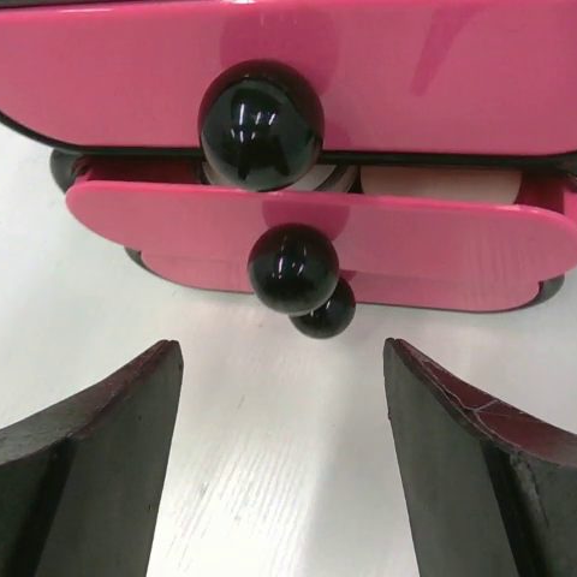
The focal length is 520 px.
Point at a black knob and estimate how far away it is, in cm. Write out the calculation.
Pixel: (260, 113)
Edge pixels: (260, 63), (260, 190)
Span in the image = 190 - 63 = 127 px
True span: about 2.9 cm
Depth = focal length * true span / span in the image = 520 * 2.9 / 127 = 11.9 cm
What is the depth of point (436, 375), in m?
0.111
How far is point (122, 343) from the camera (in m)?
0.279
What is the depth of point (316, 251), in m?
0.168
